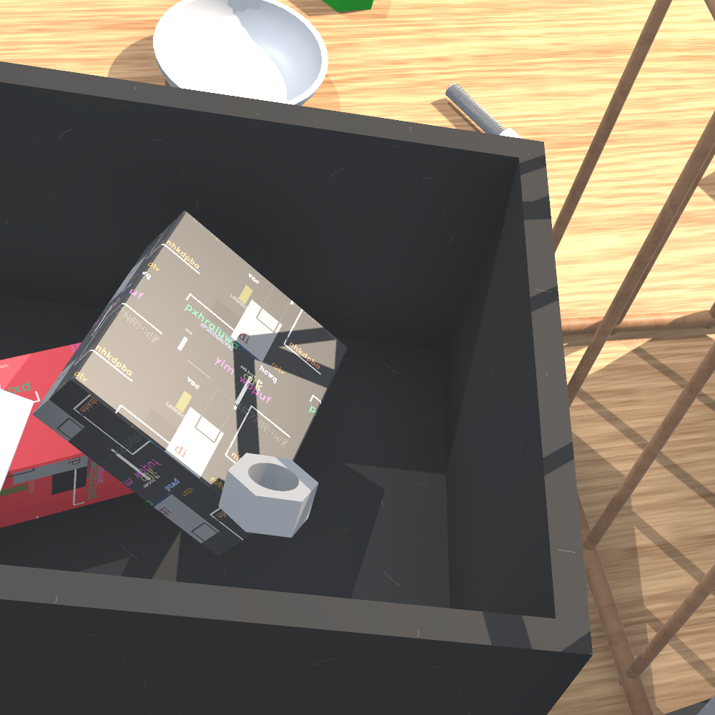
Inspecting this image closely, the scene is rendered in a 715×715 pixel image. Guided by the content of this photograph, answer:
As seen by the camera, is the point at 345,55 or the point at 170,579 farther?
the point at 345,55

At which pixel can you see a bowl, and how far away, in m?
[241, 50], 0.678 m

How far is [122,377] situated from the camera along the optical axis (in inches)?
17.62

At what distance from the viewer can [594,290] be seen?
634 millimetres

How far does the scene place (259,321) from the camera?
1.628ft

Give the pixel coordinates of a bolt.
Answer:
(477, 112)

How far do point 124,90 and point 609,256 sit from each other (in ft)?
0.855

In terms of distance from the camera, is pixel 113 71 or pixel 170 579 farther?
pixel 113 71

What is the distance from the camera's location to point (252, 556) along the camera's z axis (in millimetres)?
519

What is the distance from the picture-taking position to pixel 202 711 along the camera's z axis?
424 mm

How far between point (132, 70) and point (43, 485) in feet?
0.807

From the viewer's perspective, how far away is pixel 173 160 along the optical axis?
1.654 feet

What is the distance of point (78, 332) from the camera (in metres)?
0.564

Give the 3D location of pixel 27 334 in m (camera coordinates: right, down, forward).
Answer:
(-0.131, -0.009, 0.558)

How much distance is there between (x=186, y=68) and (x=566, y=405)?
0.307 metres

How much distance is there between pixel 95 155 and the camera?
1.648ft

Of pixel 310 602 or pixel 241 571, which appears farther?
pixel 241 571

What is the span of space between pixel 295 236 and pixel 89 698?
0.649ft

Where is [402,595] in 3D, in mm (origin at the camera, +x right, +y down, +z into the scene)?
(17, 89, 521)
